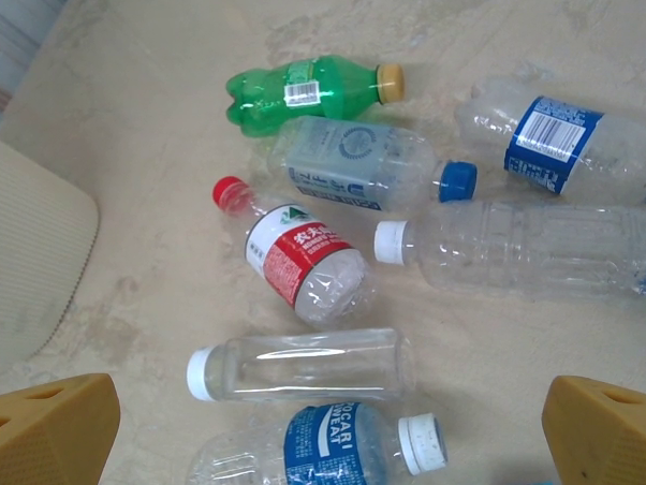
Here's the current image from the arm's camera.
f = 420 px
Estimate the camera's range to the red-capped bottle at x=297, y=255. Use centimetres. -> Around 28.5 centimetres.
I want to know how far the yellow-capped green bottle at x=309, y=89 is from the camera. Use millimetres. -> Around 351 millimetres.
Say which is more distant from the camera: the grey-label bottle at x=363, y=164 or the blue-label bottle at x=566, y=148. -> The grey-label bottle.
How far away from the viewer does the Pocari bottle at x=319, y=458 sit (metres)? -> Around 0.239 metres.
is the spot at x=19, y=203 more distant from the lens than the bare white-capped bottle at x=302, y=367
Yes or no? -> Yes.
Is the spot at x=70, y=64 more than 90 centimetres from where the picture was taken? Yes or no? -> No.
